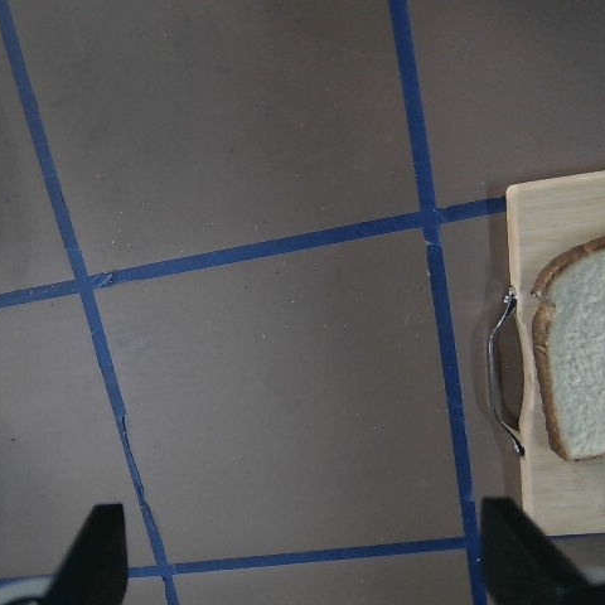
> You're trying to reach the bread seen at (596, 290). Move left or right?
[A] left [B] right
B
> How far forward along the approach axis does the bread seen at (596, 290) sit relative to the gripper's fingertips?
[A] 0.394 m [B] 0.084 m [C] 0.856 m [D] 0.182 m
D
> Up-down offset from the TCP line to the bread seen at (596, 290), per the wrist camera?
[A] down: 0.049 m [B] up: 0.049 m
B
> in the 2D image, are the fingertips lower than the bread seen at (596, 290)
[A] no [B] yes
B
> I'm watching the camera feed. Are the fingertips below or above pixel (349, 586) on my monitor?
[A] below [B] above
B
